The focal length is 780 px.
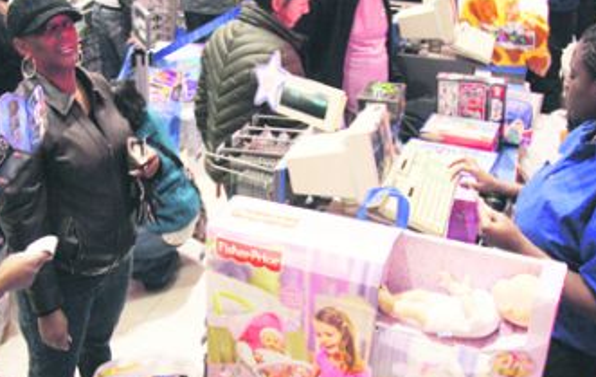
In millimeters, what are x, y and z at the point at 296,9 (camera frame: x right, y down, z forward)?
(-15, -758, 3400)

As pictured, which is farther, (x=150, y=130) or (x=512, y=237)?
(x=150, y=130)

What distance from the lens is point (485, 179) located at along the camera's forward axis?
9.43 feet

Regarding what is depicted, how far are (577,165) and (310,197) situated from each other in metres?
0.78

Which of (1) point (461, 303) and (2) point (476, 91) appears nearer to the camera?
(1) point (461, 303)

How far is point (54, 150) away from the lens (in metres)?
2.42

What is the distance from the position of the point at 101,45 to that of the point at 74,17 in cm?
349

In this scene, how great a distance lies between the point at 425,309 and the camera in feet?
6.13

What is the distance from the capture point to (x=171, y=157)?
111 inches

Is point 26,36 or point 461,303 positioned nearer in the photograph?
point 461,303

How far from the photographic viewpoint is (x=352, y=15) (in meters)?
3.93

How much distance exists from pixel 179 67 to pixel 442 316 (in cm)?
363

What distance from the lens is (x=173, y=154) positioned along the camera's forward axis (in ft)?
9.28

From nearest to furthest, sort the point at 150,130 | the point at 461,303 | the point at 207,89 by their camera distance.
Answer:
the point at 461,303 < the point at 150,130 < the point at 207,89

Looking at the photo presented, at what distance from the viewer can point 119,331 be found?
412 centimetres

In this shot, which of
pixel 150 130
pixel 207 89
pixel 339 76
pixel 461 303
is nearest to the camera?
pixel 461 303

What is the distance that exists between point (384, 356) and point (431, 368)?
0.11m

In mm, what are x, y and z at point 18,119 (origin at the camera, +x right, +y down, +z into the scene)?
(-849, -209, 2316)

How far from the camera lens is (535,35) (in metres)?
5.05

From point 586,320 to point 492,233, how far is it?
34 cm

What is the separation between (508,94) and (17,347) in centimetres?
293

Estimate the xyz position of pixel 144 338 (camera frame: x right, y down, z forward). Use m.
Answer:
(-0.82, 0.80, 4.08)

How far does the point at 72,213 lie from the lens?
252 centimetres
